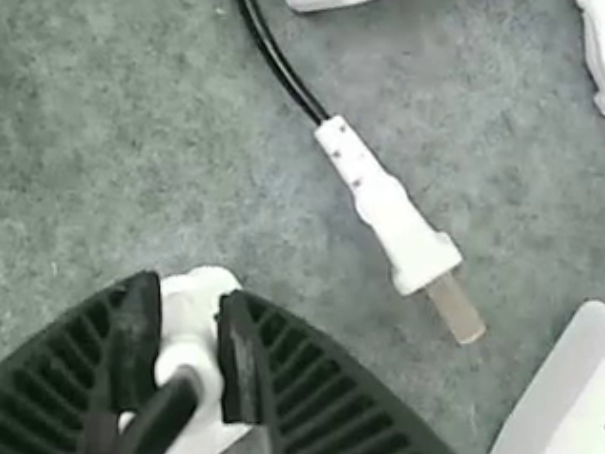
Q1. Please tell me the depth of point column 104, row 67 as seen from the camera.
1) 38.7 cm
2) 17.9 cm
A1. 2) 17.9 cm

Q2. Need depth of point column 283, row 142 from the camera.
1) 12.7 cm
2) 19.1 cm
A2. 2) 19.1 cm

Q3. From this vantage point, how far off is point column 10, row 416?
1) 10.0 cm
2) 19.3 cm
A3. 1) 10.0 cm

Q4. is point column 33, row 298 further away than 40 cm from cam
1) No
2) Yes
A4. 1) No

